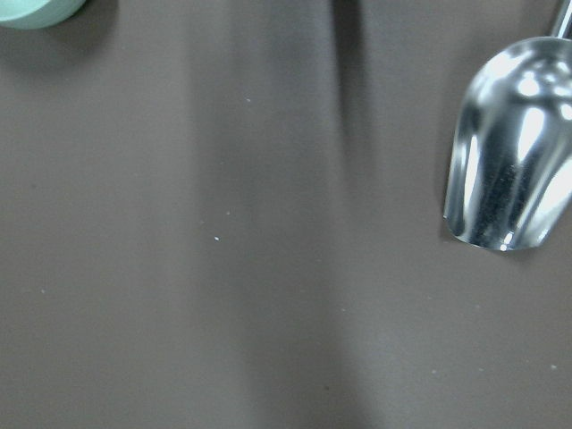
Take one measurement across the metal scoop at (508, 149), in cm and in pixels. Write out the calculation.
True size ≈ 14.2 cm
Endpoints: (508, 47), (508, 249)
Apparent size = 249 - 47 = 202 px
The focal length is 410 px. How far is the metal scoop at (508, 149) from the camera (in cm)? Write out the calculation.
Depth = focal length · true size / apparent size = 410 · 14.2 / 202 = 28.8 cm
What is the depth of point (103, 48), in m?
0.362
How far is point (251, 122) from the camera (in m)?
0.342
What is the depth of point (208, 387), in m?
0.342
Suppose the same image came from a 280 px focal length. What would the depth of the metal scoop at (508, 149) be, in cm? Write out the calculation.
Depth = focal length · true size / apparent size = 280 · 14.2 / 202 = 19.7 cm
